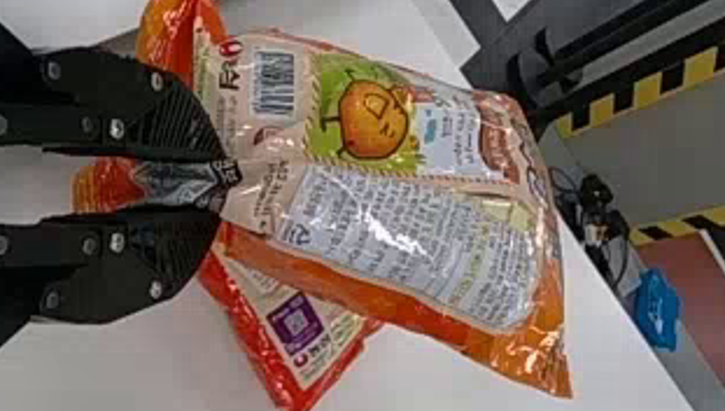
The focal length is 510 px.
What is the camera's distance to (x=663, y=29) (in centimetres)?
229.7

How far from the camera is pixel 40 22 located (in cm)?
25.6

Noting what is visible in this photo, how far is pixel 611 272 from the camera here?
203.9 cm

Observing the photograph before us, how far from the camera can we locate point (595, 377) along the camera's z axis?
1.787 feet

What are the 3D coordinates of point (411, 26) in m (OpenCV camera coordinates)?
(0.050, -0.183, 0.509)

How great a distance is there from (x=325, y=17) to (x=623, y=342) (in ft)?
1.642

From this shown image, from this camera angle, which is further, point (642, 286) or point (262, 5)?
point (642, 286)

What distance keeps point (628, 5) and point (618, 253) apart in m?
2.253

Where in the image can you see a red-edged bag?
[306, 358]

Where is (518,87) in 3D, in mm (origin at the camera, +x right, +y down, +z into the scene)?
(661, -498, 2100)

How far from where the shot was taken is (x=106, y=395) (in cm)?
29.5

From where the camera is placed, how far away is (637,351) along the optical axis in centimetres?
61.0

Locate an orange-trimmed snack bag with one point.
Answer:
[399, 194]

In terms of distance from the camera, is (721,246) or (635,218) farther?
(721,246)

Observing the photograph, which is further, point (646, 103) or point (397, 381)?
point (646, 103)

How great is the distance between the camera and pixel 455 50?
1878 millimetres

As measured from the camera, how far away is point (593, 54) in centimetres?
196.2

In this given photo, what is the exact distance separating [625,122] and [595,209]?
378 millimetres

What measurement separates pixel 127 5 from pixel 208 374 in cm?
23.0
